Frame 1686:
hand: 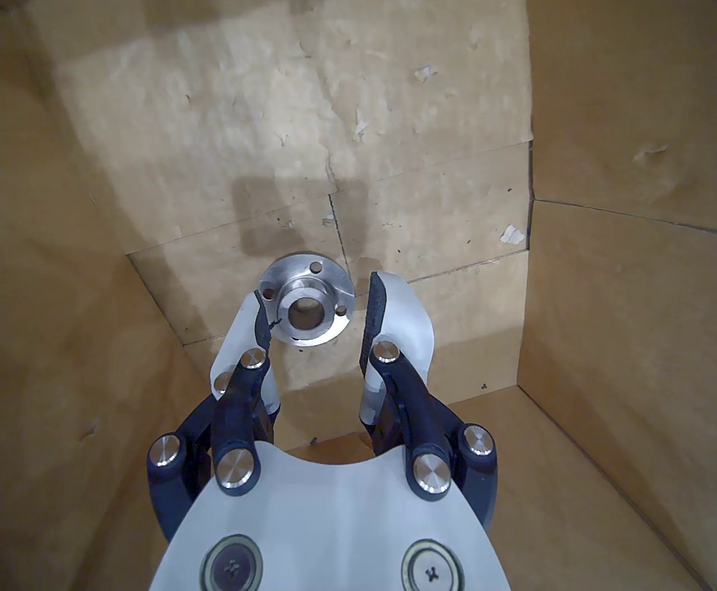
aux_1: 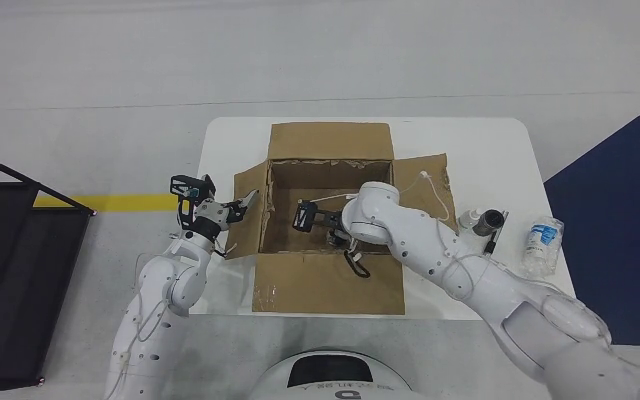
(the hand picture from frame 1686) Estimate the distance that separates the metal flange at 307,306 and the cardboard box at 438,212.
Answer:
88mm.
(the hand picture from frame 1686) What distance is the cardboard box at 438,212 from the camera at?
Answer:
144mm.
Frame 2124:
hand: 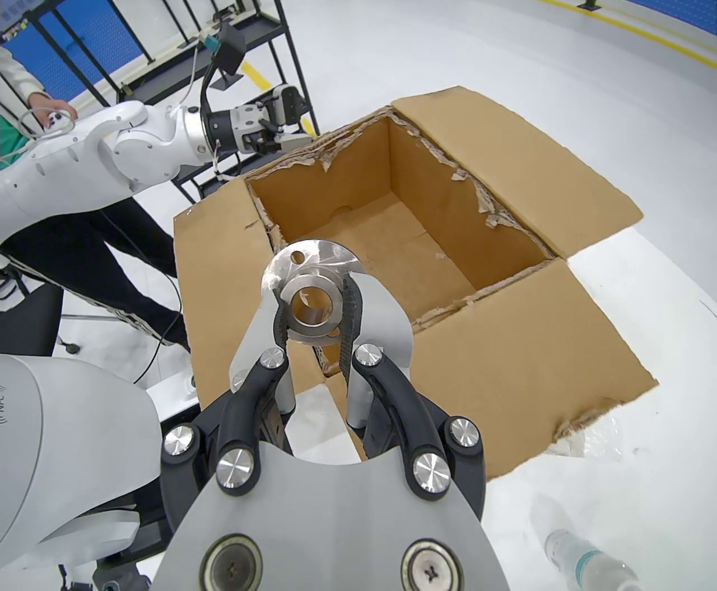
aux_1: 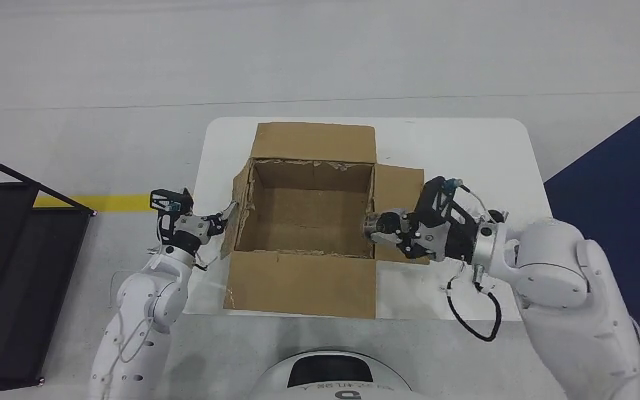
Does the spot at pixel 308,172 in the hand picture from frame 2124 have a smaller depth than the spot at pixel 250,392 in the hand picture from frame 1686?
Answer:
Nope.
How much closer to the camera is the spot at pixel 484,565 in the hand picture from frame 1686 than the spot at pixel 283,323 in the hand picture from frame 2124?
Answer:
67mm.
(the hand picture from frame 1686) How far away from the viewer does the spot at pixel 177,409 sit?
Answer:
145mm.
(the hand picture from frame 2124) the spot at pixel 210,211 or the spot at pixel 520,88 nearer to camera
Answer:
The spot at pixel 210,211.
